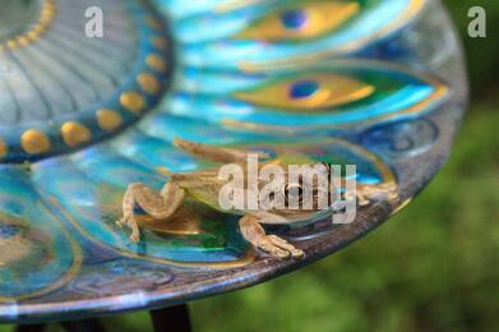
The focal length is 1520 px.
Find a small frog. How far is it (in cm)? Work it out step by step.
Position in the image: (212, 189)
Opposite edges: (125, 192), (393, 204)
Size in the image = √((393 − 125)² + (204 − 192)²) = 268 px
True size ≈ 7.0 cm
Depth = focal length × true size / size in the image = 1520 × 7.0 / 268 = 39.7 cm
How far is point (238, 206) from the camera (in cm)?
39.5
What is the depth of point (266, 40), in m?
0.48
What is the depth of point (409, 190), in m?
0.41
